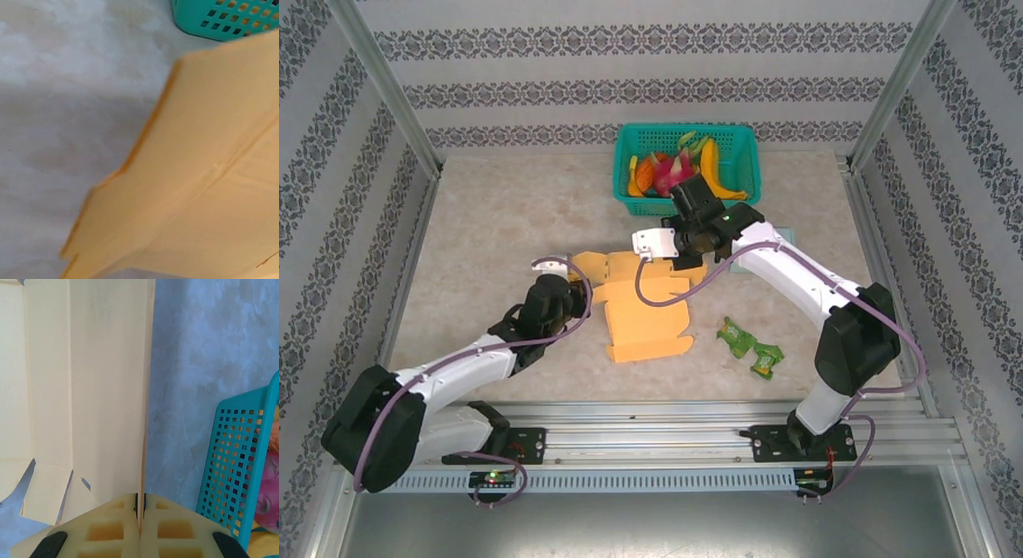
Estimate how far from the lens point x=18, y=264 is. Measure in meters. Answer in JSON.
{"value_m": 0.190}
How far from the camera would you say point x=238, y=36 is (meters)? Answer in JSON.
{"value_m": 0.345}
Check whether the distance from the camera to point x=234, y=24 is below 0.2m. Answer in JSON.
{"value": false}
